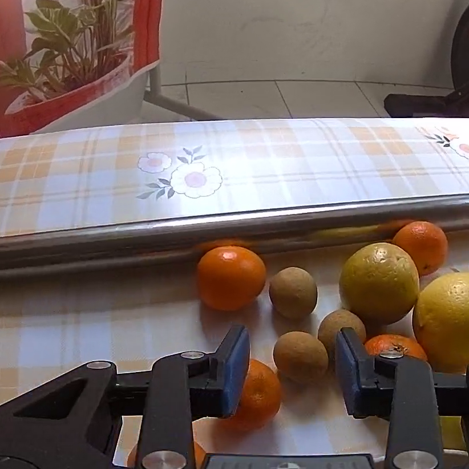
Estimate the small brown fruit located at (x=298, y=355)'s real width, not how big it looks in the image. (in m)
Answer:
0.030
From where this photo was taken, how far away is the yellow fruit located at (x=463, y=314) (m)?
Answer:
0.206
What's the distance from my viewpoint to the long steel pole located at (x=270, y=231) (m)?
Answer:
0.255
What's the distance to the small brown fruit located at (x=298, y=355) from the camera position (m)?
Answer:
0.208
